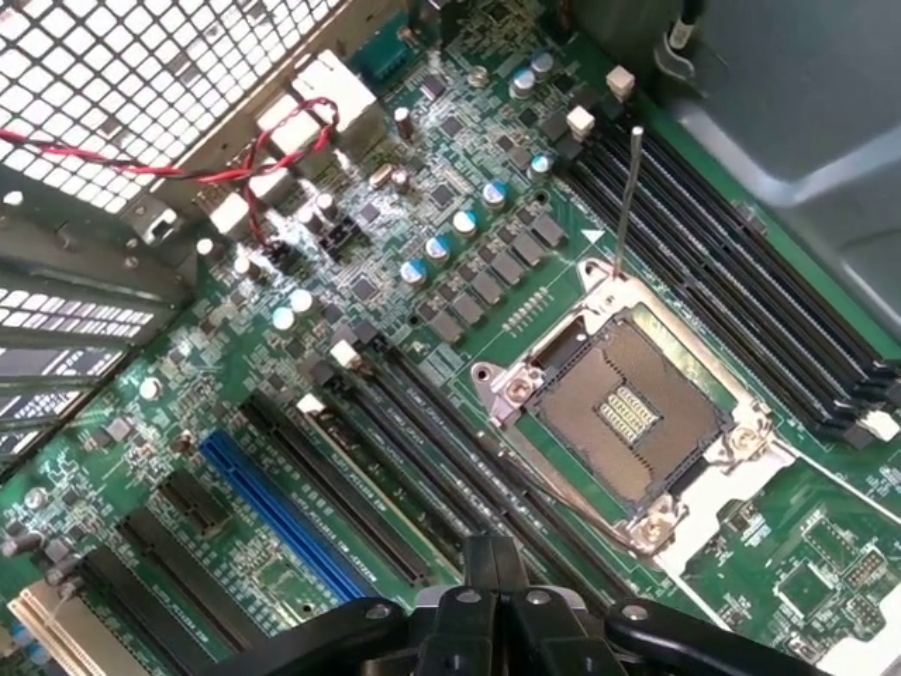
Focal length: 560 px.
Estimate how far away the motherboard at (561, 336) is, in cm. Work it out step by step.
Actual span ≈ 27.5 cm
Endpoints: (157, 338), (886, 336)
Span in pixels = √((886 − 157)² + (338 − 336)²) = 729 px
Distance = focal length × actual span / span in pixels = 560 × 27.5 / 729 = 21.1 cm
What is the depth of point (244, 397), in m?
0.21
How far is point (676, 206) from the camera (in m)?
0.20
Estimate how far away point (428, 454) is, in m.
0.21
